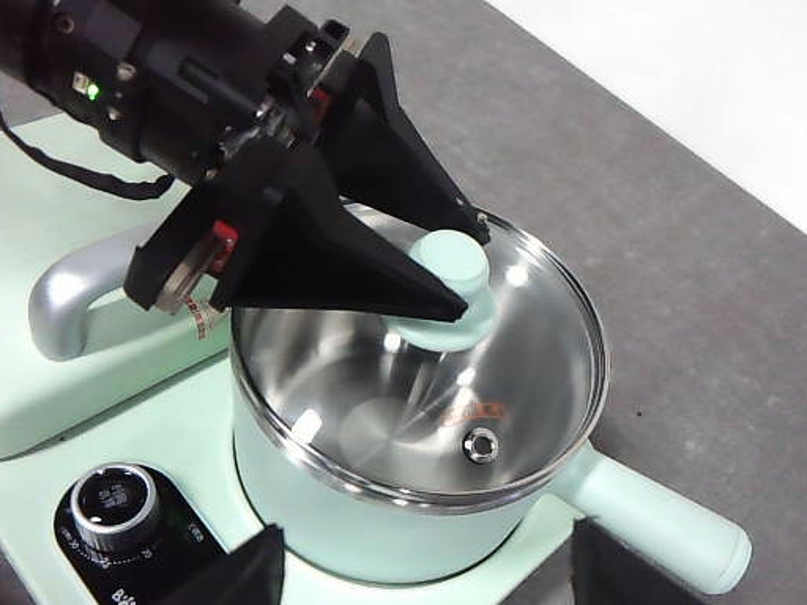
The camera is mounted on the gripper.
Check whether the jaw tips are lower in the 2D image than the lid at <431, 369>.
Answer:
yes
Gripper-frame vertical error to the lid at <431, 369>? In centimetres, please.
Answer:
down 4.0 cm
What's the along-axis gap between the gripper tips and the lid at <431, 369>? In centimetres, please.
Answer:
~19.1 cm
